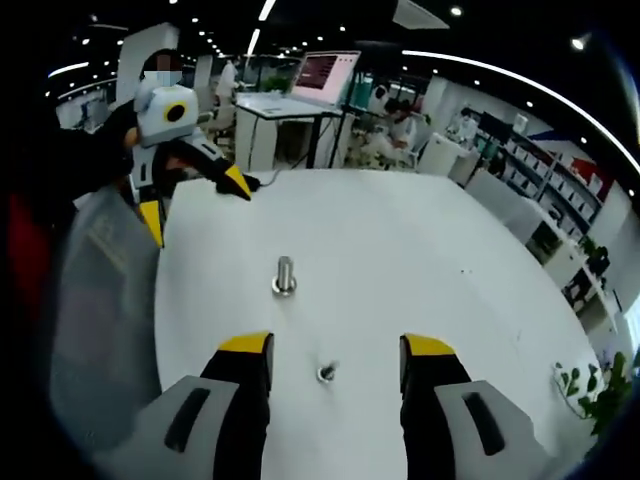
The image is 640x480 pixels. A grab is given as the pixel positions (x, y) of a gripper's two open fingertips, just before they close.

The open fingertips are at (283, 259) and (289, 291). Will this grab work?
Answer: Yes

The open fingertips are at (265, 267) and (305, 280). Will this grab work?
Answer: Yes

